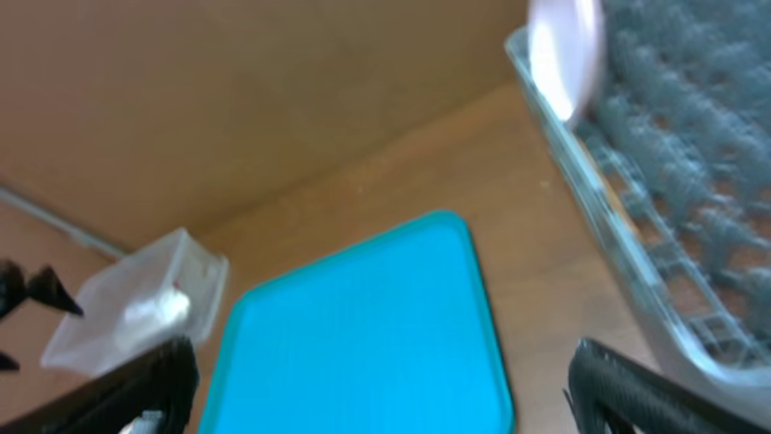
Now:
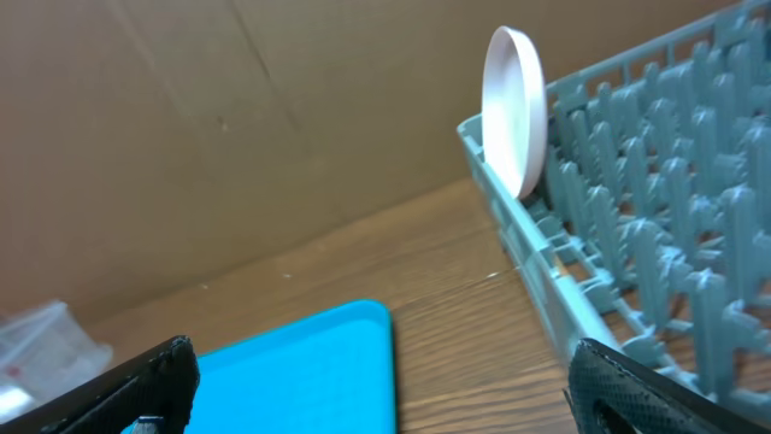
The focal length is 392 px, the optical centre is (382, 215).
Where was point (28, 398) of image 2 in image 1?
[188, 303]
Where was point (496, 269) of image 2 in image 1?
[547, 178]
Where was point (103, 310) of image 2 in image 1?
[200, 227]
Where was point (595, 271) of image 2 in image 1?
[633, 183]
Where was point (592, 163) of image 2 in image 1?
[634, 72]
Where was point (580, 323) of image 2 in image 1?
[622, 245]
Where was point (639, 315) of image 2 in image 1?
[664, 219]
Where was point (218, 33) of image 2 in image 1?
out of view
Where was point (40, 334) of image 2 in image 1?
[181, 257]
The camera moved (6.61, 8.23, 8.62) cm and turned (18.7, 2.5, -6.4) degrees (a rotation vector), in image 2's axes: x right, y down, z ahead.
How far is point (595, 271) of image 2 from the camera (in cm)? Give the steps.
Same point in image 1: (633, 183)
Lens distortion: small
Corrected for the turn = (633, 183) rotated by (-18.7, -2.5, 6.4) degrees = (613, 340)
Shift in y = 340 − 271 = 69 px
Pixels from centre = 340 − 215 = 125 px
Depth = (focal length × move down − pixels from centre × move ahead) / shift = (392 × 8.23 − 125 × 8.62) / 69 = (3226.16 − 1077.5) / 69 = 2148.66 / 69 = 31.1 cm
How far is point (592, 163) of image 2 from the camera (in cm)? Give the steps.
Same point in image 1: (634, 72)
Lens distortion: small
Corrected for the turn = (634, 72) rotated by (-18.7, -2.5, 6.4) degrees = (605, 233)
Shift in y = 233 − 163 = 70 px
Pixels from centre = 233 − 215 = 18 px
Depth = (focal length × move down − pixels from centre × move ahead) / shift = (392 × 8.23 − 18 × 8.62) / 70 = (3226.16 − 155.16) / 70 = 3071 / 70 = 43.9 cm
